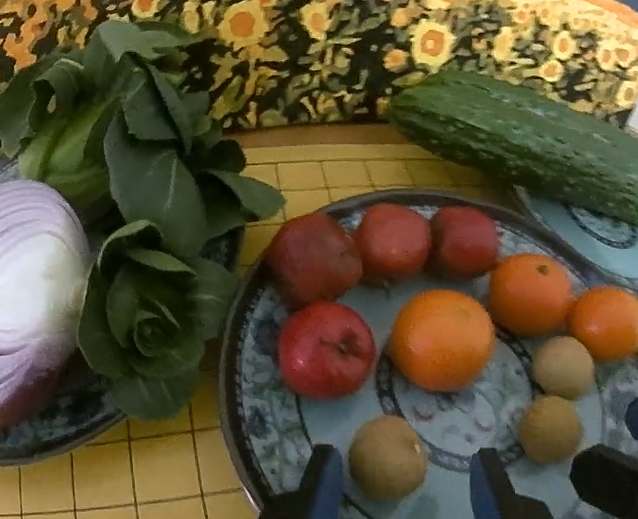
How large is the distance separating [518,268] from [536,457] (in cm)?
7.2

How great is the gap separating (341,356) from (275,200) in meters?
0.08

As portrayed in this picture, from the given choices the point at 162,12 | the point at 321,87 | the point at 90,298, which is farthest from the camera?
the point at 321,87

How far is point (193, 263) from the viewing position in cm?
14.7

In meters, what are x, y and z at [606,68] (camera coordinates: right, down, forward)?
(0.211, -0.163, 0.279)

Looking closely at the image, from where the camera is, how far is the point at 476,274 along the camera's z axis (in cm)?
16.9

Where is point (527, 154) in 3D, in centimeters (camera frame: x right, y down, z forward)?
(9.5, -5.3, 19.3)

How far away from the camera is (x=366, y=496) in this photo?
0.12 meters

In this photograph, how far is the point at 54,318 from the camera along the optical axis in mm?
113

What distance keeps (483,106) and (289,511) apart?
0.19 m

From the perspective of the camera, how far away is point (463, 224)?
0.552 ft

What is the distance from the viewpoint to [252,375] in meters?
0.14

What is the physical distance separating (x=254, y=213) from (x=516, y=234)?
119 millimetres

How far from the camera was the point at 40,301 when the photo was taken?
0.371 feet

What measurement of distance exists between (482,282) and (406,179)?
78mm

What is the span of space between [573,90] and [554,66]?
33 mm

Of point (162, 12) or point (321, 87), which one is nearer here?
point (162, 12)

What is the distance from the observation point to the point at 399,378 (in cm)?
15.4

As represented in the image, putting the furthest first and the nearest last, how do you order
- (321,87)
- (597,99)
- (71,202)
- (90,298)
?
(597,99), (321,87), (71,202), (90,298)

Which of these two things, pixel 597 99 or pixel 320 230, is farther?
pixel 597 99

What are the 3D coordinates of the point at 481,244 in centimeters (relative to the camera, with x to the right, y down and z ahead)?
(6.2, -0.7, 16.7)

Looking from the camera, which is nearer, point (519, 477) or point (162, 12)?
point (519, 477)

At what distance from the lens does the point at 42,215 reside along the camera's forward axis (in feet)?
0.42
